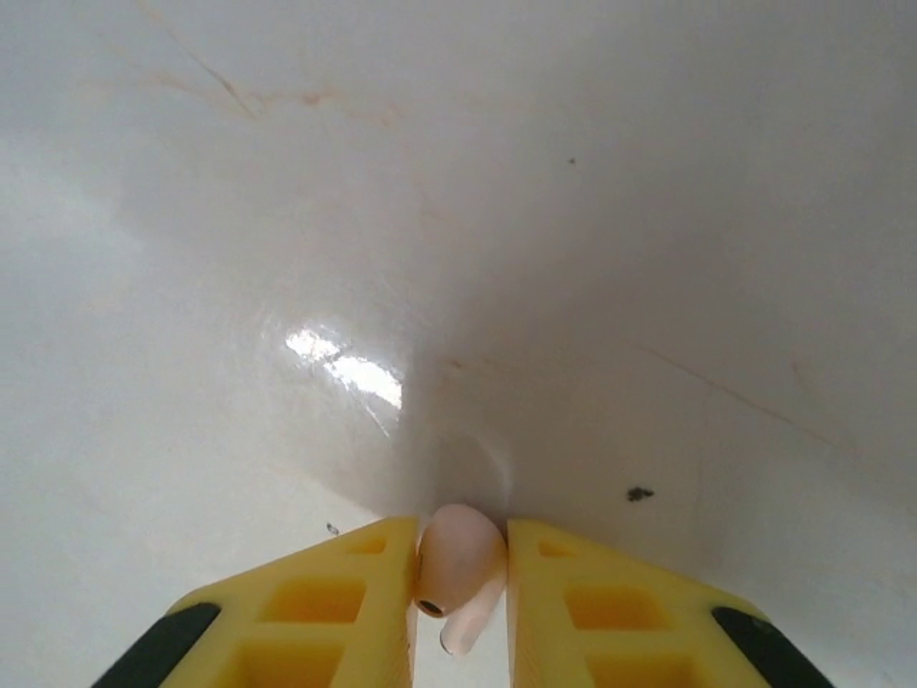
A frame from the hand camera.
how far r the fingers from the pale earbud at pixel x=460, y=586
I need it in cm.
1.1 cm.
